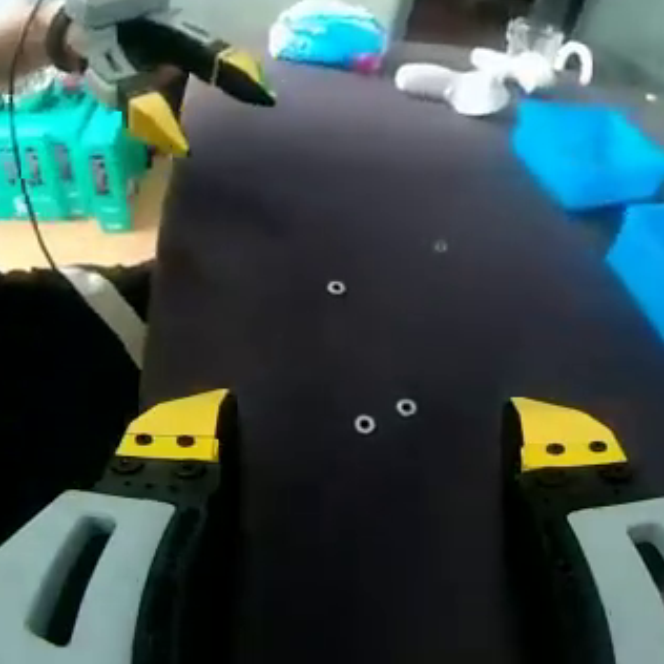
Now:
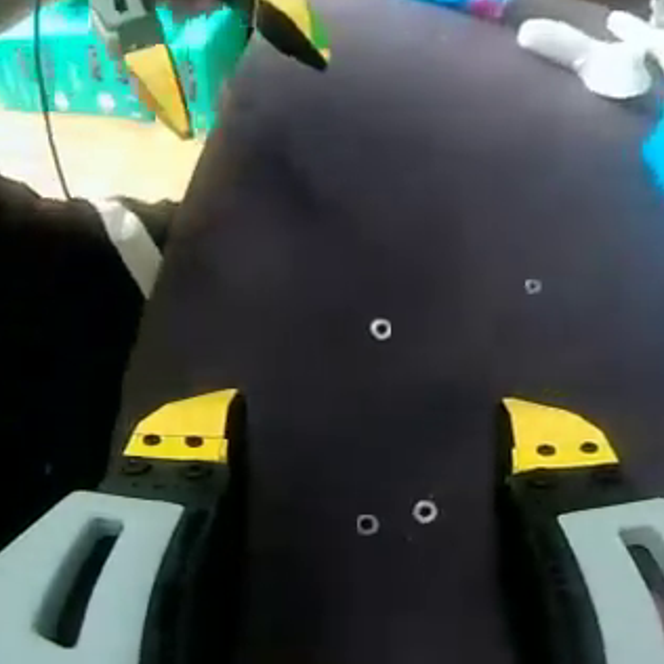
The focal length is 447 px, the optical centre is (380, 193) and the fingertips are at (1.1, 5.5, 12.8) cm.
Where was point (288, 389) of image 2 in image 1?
[270, 385]
